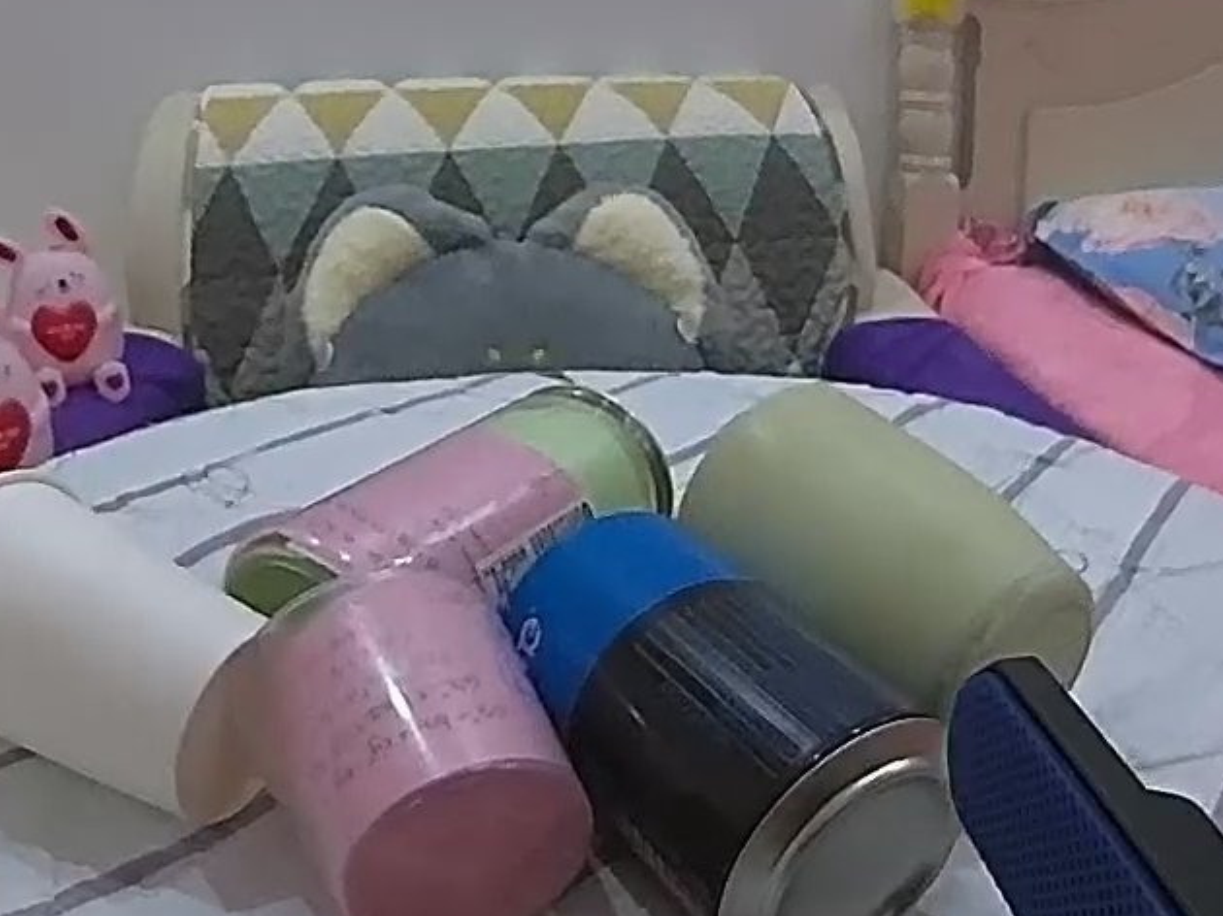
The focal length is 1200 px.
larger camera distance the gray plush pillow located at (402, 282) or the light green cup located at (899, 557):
the gray plush pillow
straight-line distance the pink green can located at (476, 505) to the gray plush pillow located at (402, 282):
75.0cm
